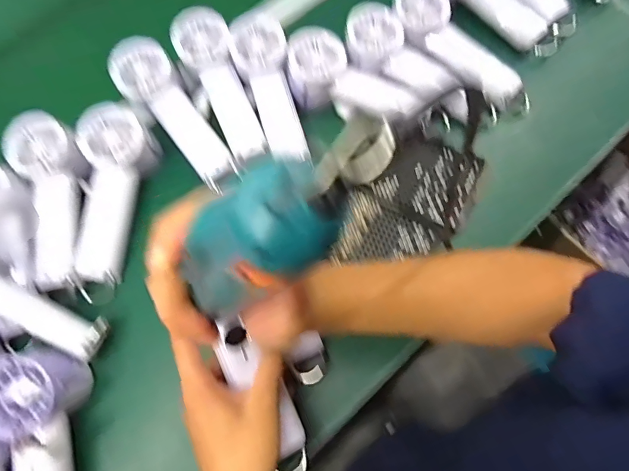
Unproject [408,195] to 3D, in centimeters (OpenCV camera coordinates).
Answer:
(10.3, -4.5, 44.0)

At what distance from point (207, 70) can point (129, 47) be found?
0.274ft

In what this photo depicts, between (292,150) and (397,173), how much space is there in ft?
0.397

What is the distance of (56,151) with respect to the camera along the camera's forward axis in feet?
1.475

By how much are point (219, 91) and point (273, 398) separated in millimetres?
334

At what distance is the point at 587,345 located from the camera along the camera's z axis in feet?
0.976

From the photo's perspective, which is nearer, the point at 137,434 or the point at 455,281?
the point at 455,281

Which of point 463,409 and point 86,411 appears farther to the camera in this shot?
point 463,409

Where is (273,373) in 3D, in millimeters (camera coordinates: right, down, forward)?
(-31, 108, 342)

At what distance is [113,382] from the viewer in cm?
44.9

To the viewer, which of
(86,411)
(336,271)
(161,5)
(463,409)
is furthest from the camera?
(161,5)

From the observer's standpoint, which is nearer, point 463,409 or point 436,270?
point 436,270

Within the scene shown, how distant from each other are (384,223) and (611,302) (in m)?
0.208

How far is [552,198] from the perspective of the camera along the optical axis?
443mm

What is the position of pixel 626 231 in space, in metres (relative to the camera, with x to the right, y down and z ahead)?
(0.783, -0.012, 0.994)

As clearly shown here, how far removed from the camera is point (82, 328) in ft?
1.338

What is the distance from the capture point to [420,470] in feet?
1.420

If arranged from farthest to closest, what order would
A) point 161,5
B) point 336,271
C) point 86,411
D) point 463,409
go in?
point 161,5
point 463,409
point 86,411
point 336,271

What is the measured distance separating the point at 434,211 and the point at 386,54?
0.184 meters

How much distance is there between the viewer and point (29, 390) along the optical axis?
39.2 centimetres

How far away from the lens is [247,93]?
48.1 centimetres

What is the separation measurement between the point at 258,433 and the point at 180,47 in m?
0.403

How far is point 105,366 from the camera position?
17.60 inches
